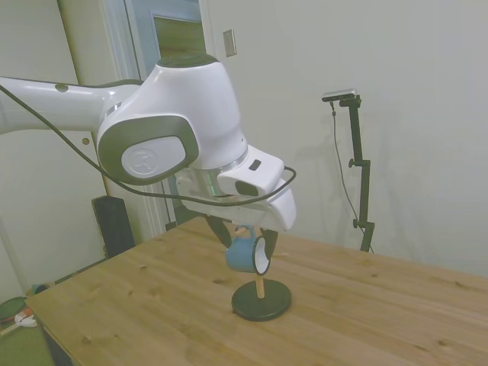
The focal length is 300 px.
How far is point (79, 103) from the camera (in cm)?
39.8
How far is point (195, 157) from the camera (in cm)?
36.4
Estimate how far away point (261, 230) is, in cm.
48.2
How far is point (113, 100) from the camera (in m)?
0.39
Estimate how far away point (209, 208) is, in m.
0.50
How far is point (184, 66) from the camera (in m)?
0.32
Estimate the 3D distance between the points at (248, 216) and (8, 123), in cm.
32.9
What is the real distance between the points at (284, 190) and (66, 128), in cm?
30.8
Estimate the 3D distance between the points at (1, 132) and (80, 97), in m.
0.10
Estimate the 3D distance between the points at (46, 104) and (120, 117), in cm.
12.6
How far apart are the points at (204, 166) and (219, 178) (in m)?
0.03
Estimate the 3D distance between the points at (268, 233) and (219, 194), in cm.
10.5
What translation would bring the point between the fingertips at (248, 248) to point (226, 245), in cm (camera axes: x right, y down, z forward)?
-4.1, -0.4, 0.8
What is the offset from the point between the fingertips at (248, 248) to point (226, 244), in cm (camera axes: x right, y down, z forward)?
-4.3, -0.6, 0.7
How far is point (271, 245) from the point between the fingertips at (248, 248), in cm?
6.2
